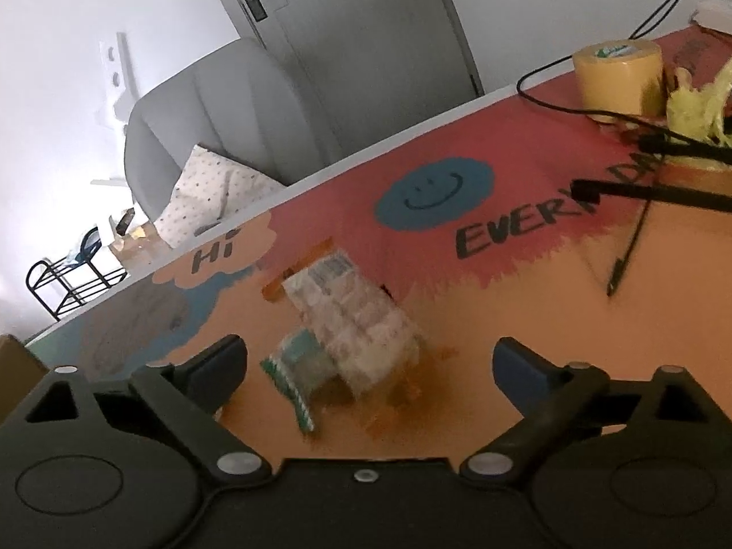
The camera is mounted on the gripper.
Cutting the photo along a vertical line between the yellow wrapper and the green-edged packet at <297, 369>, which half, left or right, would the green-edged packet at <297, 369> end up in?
left
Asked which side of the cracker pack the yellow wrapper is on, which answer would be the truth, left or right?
right
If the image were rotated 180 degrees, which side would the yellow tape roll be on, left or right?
left
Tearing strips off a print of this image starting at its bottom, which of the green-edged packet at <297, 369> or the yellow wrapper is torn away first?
the green-edged packet
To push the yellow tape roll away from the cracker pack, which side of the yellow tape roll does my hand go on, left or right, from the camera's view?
left
